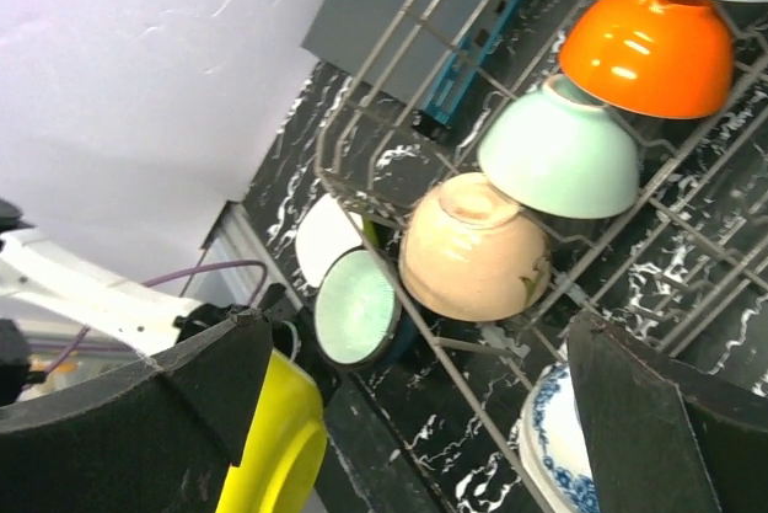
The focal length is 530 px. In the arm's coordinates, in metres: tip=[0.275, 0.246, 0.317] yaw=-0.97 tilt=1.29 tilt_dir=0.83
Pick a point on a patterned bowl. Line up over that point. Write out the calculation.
Patterned bowl: at (552, 449)
Going straight down, the gripper lands at: (697, 392)
Error right in the image ≈ -0.038 m
Error up in the image ≈ -0.036 m
Image right, in the arm's axes = (cos(yaw), sin(yaw)) = (cos(-0.97), sin(-0.97)) = (0.565, -0.825)
Image up, in the arm's axes = (-sin(yaw), cos(yaw)) = (0.825, 0.565)
Move = error right × image right + error up × image up = -0.038 × (0.565, -0.825) + (-0.036) × (0.825, 0.565) = (-0.051, 0.011) m
Target = tip + move = (0.275, 0.246) + (-0.051, 0.011) = (0.224, 0.257) m
Length of the move = √((-0.051)² + 0.011²) = 0.052 m
Already lined up (within 0.02 m)? 0.052 ≥ 0.02, so no
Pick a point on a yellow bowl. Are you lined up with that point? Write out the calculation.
Yellow bowl: at (267, 490)
Going straight down, the gripper lands at: (697, 392)
Error right in the image ≈ -0.113 m
Error up in the image ≈ -0.050 m
Image right, in the arm's axes = (cos(yaw), sin(yaw)) = (cos(-0.97), sin(-0.97)) = (0.565, -0.825)
Image up, in the arm's axes = (-sin(yaw), cos(yaw)) = (0.825, 0.565)
Move = error right × image right + error up × image up = -0.113 × (0.565, -0.825) + (-0.050) × (0.825, 0.565) = (-0.105, 0.065) m
Target = tip + move = (0.275, 0.246) + (-0.105, 0.065) = (0.170, 0.311) m
Length of the move = √((-0.105)² + 0.065²) = 0.123 m
Lined up (within 0.02 m)? 0.123 ≥ 0.02, so no
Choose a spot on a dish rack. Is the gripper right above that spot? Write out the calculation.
Dish rack: at (715, 222)
Going straight down, the gripper lands at: (697, 392)
Error right in the image ≈ 0.034 m
Error up in the image ≈ 0.120 m
Image right, in the arm's axes = (cos(yaw), sin(yaw)) = (cos(-0.97), sin(-0.97)) = (0.565, -0.825)
Image up, in the arm's axes = (-sin(yaw), cos(yaw)) = (0.825, 0.565)
Move = error right × image right + error up × image up = 0.034 × (0.565, -0.825) + 0.120 × (0.825, 0.565) = (0.118, 0.040) m
Target = tip + move = (0.275, 0.246) + (0.118, 0.040) = (0.393, 0.286) m
Length of the move = √(0.118² + 0.040²) = 0.125 m
Lined up (within 0.02 m)? 0.125 ≥ 0.02, so no
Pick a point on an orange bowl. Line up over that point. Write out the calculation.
Orange bowl: at (646, 55)
Going straight down, the gripper lands at: (697, 392)
Error right in the image ≈ 0.033 m (measured parallel to the ground, though from here the point appears left of the landing spot)
Error up in the image ≈ 0.191 m
Image right, in the arm's axes = (cos(yaw), sin(yaw)) = (cos(-0.97), sin(-0.97)) = (0.565, -0.825)
Image up, in the arm's axes = (-sin(yaw), cos(yaw)) = (0.825, 0.565)
Move = error right × image right + error up × image up = 0.033 × (0.565, -0.825) + 0.191 × (0.825, 0.565) = (0.176, 0.081) m
Target = tip + move = (0.275, 0.246) + (0.176, 0.081) = (0.451, 0.327) m
Length of the move = √(0.176² + 0.081²) = 0.194 m
Already lined up (within 0.02 m)? 0.194 ≥ 0.02, so no
